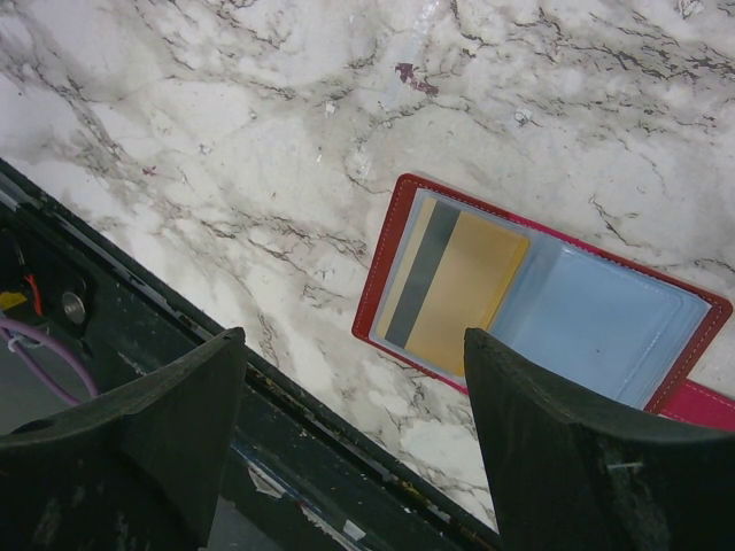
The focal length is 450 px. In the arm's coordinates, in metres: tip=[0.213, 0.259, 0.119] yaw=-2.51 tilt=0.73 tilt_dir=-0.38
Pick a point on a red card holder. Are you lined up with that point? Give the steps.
Red card holder: pixel (409, 184)
Where the gripper would land, going straight down: (441, 271)
Offset right in the image ≈ -0.018 m
Offset up in the image ≈ 0.044 m
Image right, in the arm's axes = (cos(yaw), sin(yaw)) = (cos(-2.51), sin(-2.51)) = (-0.807, -0.590)
Image up, in the arm's axes = (-sin(yaw), cos(yaw)) = (0.590, -0.807)
Move = offset right · image right + offset up · image up = -0.018 · (-0.807, -0.590) + 0.044 · (0.590, -0.807) = (0.040, -0.025) m
Goal = tip + move = (0.213, 0.259) + (0.040, -0.025) = (0.253, 0.234) m
Distance to move = √(0.040² + (-0.025)²) = 0.047 m
Lined up (within 0.02 m)? 0.047 ≥ 0.02, so no
